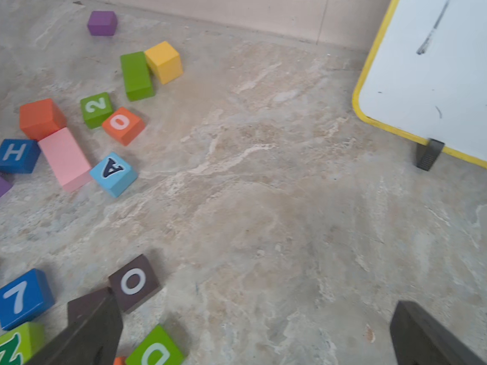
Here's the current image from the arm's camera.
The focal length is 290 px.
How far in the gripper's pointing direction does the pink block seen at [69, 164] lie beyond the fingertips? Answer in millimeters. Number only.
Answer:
181
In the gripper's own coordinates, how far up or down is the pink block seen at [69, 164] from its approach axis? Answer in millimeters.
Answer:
48 down
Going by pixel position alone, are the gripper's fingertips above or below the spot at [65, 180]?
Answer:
Below
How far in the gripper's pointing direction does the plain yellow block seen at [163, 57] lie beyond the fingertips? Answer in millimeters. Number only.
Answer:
282
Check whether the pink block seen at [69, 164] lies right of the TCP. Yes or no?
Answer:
No
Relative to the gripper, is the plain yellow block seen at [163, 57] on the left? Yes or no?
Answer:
Yes
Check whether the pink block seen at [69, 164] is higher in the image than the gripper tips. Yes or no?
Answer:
Yes
